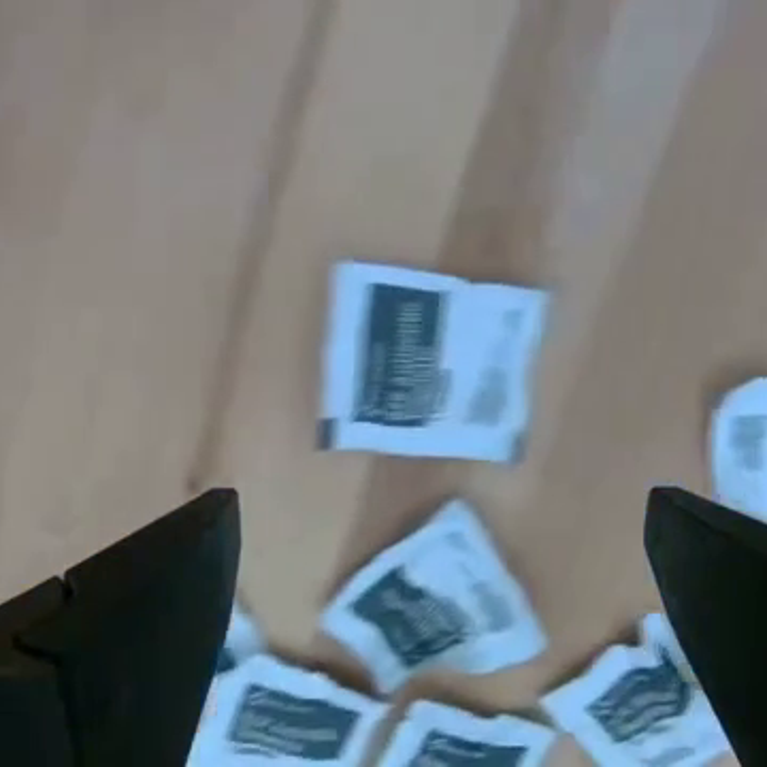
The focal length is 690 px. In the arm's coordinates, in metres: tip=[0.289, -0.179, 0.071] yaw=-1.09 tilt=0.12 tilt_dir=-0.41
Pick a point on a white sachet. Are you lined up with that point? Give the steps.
White sachet: at (429, 610)
Going straight down, the gripper lands at: (390, 390)
Gap right in the picture: about 0.011 m
Gap up in the picture: about -0.064 m
Picture right, in the arm's axes = (cos(yaw), sin(yaw)) = (cos(-1.09), sin(-1.09)) = (0.462, -0.887)
Picture up, in the arm's axes = (-sin(yaw), cos(yaw)) = (0.887, 0.462)
Move = gap right * picture right + gap up * picture up = 0.011 * (0.462, -0.887) + (-0.064) * (0.887, 0.462) = (-0.052, -0.039) m
Goal = tip + move = (0.289, -0.179) + (-0.052, -0.039) = (0.237, -0.218) m
Length of the move = sqrt((-0.052)^2 + (-0.039)^2) = 0.065 m
Lined up (within 0.02 m)? 0.065 >= 0.02, so no
